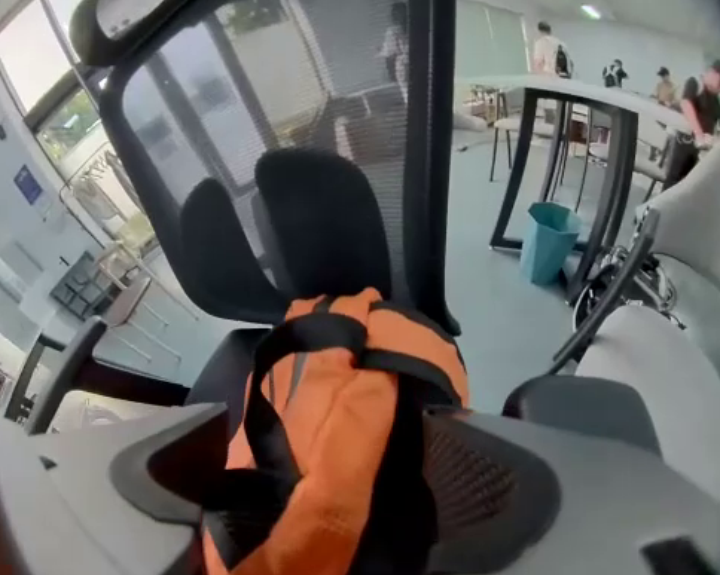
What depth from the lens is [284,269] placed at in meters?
0.293

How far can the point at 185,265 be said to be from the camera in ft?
1.061

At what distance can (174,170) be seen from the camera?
0.231 meters

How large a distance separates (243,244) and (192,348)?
1222 mm

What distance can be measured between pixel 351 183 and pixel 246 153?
0.413 feet

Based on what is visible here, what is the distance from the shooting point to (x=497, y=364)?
714 millimetres

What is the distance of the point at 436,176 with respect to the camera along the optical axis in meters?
0.186

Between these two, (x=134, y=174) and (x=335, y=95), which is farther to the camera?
(x=134, y=174)

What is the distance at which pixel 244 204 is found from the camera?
24.4cm

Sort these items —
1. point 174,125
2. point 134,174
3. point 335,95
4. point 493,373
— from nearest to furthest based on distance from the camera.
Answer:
point 335,95 < point 174,125 < point 134,174 < point 493,373

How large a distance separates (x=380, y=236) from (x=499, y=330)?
788 millimetres

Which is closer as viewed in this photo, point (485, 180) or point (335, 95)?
point (335, 95)

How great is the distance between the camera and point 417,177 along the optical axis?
189 millimetres

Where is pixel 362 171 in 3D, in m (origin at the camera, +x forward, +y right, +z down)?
(0.200, 0.004, -0.109)

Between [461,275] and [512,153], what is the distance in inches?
61.11

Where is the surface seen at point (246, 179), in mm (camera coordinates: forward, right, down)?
(226, -128, -129)

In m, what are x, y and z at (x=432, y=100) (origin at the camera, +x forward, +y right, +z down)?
(0.150, 0.062, -0.148)

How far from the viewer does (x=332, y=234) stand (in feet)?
0.800

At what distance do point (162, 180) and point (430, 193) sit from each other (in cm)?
36.4

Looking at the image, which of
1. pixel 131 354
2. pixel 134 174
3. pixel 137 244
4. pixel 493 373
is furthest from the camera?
pixel 137 244

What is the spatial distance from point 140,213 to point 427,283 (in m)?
3.514

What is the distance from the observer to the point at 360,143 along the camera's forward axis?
186 mm

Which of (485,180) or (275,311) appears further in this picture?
(485,180)
